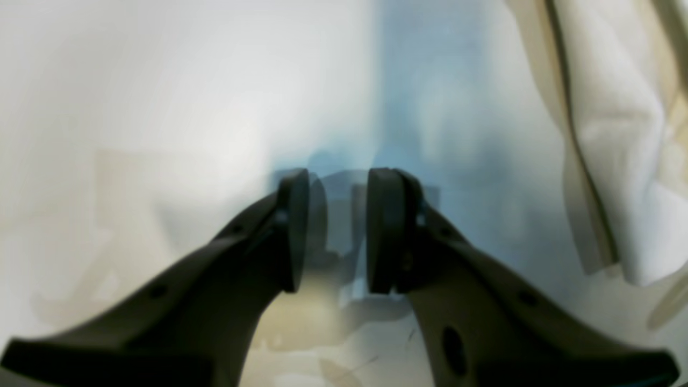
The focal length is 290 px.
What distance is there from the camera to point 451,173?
0.456 ft

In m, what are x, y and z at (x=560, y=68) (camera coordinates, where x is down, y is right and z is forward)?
(-0.057, 0.093, 0.128)

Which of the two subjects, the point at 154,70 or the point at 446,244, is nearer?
the point at 446,244

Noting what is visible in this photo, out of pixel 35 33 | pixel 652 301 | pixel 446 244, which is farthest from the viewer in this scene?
pixel 652 301

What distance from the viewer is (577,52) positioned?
0.123 metres

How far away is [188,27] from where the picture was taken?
0.114m

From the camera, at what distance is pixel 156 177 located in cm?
13.0

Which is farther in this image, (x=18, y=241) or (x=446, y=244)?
(x=18, y=241)

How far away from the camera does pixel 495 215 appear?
14.7 centimetres

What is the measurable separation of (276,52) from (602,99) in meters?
0.141

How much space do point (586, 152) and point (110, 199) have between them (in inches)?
8.72

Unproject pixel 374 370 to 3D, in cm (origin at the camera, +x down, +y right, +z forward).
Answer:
(9.6, 1.4, 16.2)

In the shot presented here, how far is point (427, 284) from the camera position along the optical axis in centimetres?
8.8

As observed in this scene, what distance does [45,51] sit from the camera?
109mm

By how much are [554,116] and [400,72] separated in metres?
0.077

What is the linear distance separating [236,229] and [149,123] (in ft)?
0.248

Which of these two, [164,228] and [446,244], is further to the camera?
[164,228]

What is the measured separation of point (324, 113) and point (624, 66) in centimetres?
12.8

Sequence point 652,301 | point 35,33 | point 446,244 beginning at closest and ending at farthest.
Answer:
point 446,244 < point 35,33 < point 652,301

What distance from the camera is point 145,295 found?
2.35 inches

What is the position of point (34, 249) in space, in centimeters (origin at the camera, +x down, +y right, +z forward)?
(2.4, -14.7, 13.3)

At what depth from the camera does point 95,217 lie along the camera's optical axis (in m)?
0.132

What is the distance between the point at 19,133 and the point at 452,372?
7.25 inches
